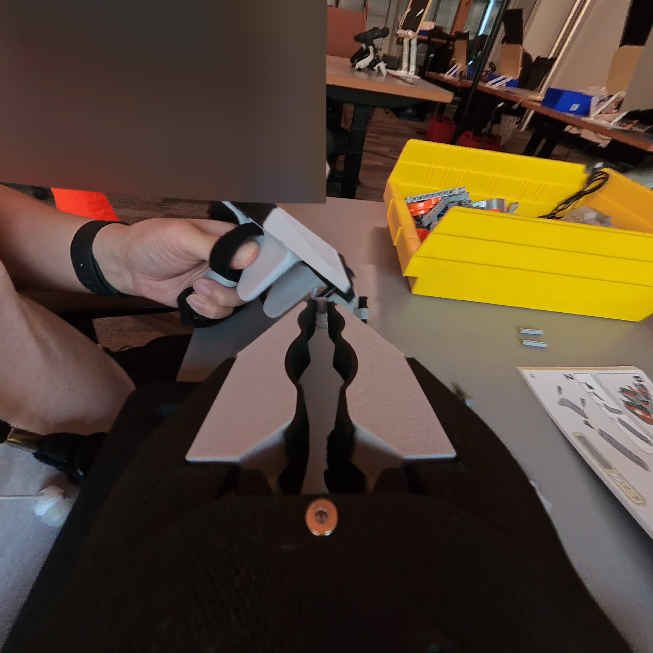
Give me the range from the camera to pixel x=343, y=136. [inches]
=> About 63.5 inches from the camera.
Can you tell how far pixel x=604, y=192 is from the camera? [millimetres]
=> About 371 millimetres.
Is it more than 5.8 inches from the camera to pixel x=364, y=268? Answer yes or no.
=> yes
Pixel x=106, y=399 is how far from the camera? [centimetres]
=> Its depth is about 21.1 centimetres.
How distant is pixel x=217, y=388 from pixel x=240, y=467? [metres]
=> Estimated: 0.027 metres.
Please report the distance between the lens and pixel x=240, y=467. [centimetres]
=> The depth is 6.3 centimetres.
